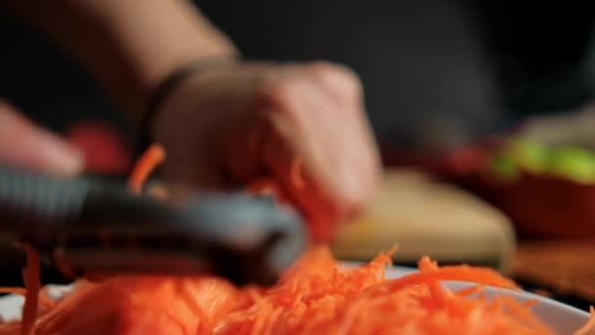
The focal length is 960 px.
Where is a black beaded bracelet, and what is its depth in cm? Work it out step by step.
Location: (167, 91)
Opposite edges: (138, 148), (212, 58)
Size in pixels = √((212 - 138)² + (148 - 58)²) = 117 px
Real size ≈ 6.1 cm
Depth = focal length · real size / size in pixels = 960 · 6.1 / 117 = 50.1 cm
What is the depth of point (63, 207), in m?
0.243
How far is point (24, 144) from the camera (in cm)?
43.8
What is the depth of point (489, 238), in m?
0.498
